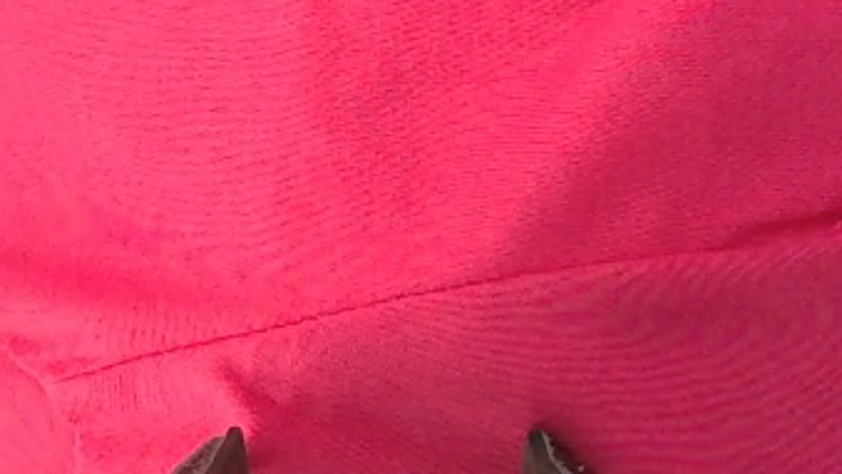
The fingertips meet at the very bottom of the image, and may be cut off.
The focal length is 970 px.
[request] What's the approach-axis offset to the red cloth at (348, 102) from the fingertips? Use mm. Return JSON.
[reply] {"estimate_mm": 43}
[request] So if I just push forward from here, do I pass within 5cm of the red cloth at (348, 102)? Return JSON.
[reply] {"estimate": true}
